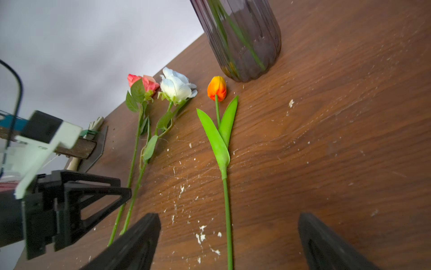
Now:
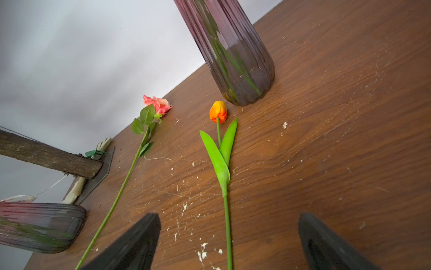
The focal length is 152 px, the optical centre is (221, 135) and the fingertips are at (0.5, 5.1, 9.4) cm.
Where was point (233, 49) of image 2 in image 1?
[236, 15]
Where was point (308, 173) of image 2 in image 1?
[316, 156]
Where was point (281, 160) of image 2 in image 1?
[286, 142]
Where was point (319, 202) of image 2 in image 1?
[327, 187]
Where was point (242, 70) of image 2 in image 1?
[246, 40]
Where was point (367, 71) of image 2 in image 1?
[389, 41]
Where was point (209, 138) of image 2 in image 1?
[207, 117]
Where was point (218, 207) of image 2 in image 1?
[217, 190]
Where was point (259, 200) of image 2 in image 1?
[261, 184]
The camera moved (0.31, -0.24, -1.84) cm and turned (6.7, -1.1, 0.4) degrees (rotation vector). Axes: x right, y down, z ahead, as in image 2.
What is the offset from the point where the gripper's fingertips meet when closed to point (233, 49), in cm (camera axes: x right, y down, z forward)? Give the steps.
Match in image 1: (236, 15)
Lens distortion: small
With the camera's turn undone = (236, 15) rotated by (-6.7, 1.1, -0.4) degrees = (237, 41)
Shift in y = 41 - 49 = -8 px, too small to triangulate
Estimated depth ≈ 20.8 cm
Right of the camera ≈ 1.6 cm
Down from the camera ≈ -11.1 cm
Offset = (right, down, depth) - fingertips = (1.6, -11.1, 20.8) - (0.5, 5.1, 9.4) = (1.1, -16.2, 11.4) cm
Would the fingertips close on that exact spot? no
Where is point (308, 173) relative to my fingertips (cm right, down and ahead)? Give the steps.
Match in image 1: (316, 156)
Lens distortion: small
With the camera's turn undone = (316, 156) rotated by (-6.7, 1.1, -0.4) degrees = (323, 174)
Shift in x = 323 - 308 = 15 px
Pixels from centre = 323 - 221 = 102 px
Depth = (focal length · move right - pixels from centre · move ahead) / shift = (152 · 0.31 - 102 · (-1.84)) / 15 = (47.12 - (-187.68)) / 15 = 234.8 / 15 = 15.7 cm
Right of the camera ≈ 9.0 cm
Down from the camera ≈ 3.6 cm
Offset = (right, down, depth) - fingertips = (9.0, 3.6, 15.7) - (0.5, 5.1, 9.4) = (8.5, -1.5, 6.3) cm
Would the fingertips close on that exact spot? no
